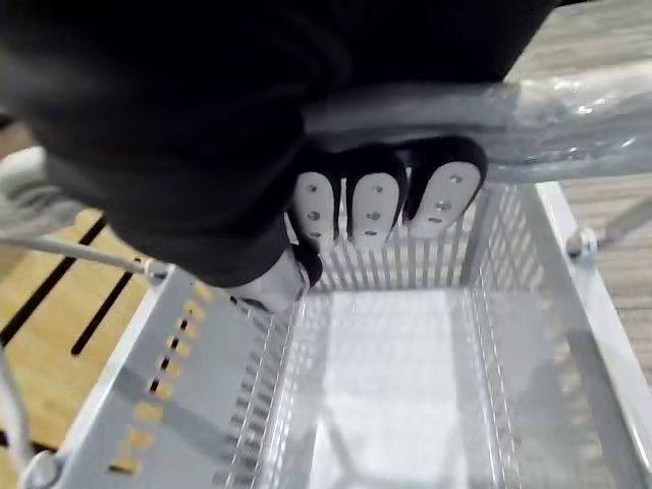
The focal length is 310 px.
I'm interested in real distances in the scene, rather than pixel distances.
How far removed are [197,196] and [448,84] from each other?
0.06 meters

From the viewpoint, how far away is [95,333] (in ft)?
1.01

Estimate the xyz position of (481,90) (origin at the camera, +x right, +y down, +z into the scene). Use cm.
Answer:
(3.3, -3.4, 6.3)

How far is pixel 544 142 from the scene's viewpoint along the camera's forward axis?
0.231 ft

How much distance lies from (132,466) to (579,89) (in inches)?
9.05

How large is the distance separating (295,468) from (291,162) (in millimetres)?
322

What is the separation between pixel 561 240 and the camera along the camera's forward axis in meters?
0.13

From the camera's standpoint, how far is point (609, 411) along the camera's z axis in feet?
0.33

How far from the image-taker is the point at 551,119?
0.07m

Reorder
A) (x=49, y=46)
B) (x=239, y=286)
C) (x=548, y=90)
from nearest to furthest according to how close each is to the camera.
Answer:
(x=49, y=46) < (x=548, y=90) < (x=239, y=286)

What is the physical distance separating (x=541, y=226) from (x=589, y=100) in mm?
104

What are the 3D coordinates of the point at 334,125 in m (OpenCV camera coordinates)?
(0.004, -0.030, 0.071)

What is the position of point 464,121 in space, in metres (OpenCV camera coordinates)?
(0.032, -0.030, 0.067)

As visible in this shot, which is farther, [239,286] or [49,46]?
[239,286]

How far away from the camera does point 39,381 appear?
0.26m

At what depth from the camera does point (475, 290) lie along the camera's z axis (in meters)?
0.32

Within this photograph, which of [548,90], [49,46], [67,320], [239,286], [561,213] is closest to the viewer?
[49,46]

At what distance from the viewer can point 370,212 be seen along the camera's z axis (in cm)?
8.9

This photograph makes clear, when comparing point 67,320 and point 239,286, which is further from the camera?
point 67,320

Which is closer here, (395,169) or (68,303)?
(395,169)

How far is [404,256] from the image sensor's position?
1.153 feet

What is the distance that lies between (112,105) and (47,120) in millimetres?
11
